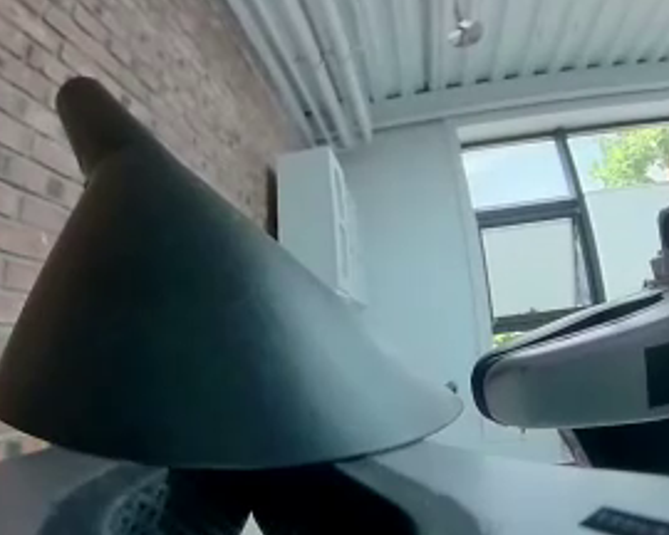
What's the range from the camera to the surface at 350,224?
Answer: About 218.5 centimetres from the camera.
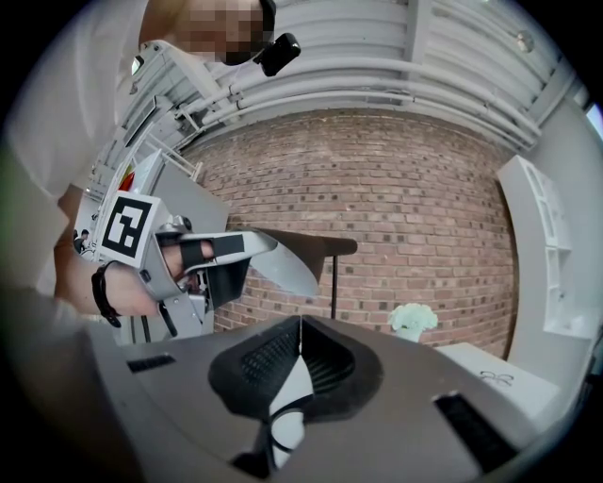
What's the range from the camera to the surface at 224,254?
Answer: About 12.8 centimetres from the camera.
